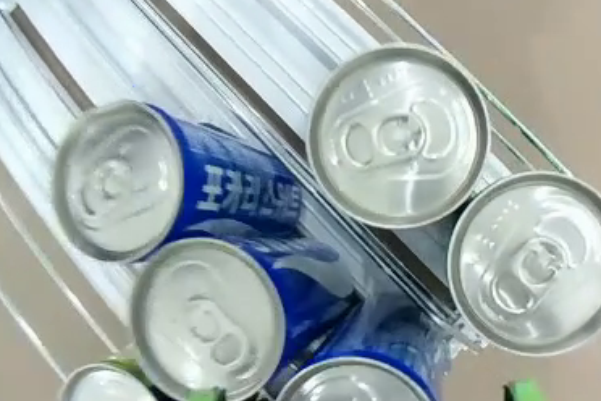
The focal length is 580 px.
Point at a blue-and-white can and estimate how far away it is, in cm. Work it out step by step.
Pixel: (144, 177)
Endpoints: (164, 113), (185, 235)
Apparent span = √((185 - 164)² + (235 - 113)²) = 124 px
Physical span ≈ 3.9 cm
Depth = focal length × physical span / apparent span = 580 × 3.9 / 124 = 18.2 cm
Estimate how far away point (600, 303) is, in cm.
15.6
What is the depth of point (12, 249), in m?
0.336
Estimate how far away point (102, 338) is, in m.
0.329
